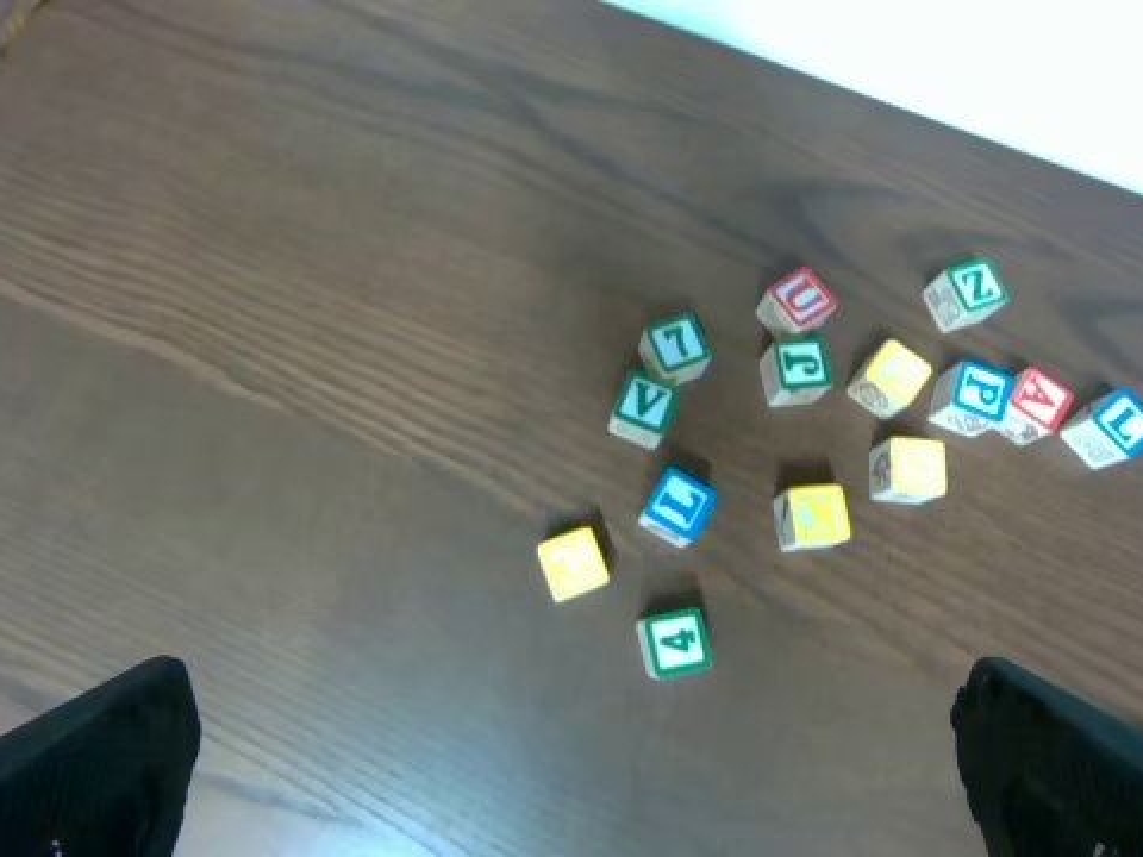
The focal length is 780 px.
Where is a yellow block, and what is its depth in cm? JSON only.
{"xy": [901, 370], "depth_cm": 43.8}
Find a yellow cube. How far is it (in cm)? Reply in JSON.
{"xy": [572, 558], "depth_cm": 40.2}
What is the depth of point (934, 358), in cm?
47.4
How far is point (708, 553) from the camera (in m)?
0.436
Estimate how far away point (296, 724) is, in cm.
40.4
